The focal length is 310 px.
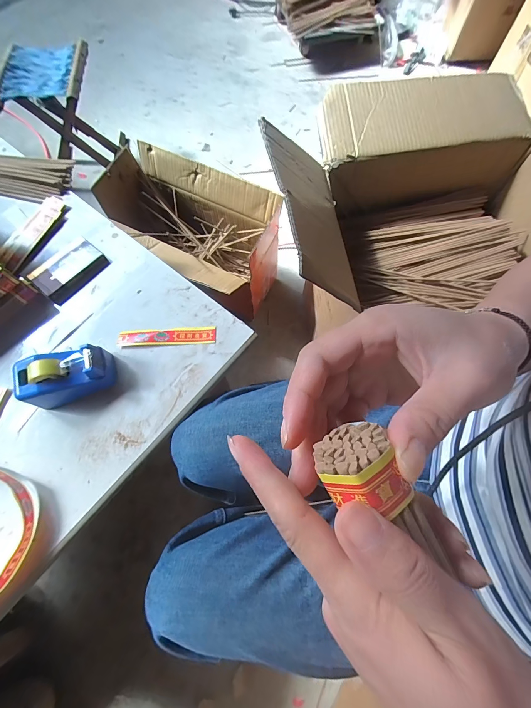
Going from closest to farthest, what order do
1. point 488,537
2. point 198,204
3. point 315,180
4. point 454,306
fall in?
1. point 488,537
2. point 315,180
3. point 454,306
4. point 198,204

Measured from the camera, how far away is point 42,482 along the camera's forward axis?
369 mm

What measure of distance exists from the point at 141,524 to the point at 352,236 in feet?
2.677

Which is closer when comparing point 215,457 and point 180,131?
point 215,457

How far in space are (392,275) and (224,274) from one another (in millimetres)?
360

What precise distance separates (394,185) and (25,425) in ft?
2.480

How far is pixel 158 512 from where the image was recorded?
742 mm

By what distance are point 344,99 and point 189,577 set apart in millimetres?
779

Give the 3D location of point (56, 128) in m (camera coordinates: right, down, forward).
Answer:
(-0.677, -0.732, 0.994)

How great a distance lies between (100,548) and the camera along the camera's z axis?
714mm

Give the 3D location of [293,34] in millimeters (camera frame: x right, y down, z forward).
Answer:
(120, -1371, 1314)

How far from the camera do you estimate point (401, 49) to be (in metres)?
1.386

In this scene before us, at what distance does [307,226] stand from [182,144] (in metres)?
1.186

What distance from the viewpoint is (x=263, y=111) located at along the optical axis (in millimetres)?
1272

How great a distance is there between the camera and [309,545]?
123 millimetres

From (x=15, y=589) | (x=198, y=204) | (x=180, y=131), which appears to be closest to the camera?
(x=15, y=589)

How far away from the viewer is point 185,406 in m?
0.396

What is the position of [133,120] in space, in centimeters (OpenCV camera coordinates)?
(-53.5, -94.6, 124.4)

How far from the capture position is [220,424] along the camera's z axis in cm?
36.6

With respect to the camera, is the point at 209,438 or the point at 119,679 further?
the point at 119,679

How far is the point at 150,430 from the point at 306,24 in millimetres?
1774

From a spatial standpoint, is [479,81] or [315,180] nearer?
[315,180]

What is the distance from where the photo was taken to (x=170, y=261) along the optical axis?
2.362 ft
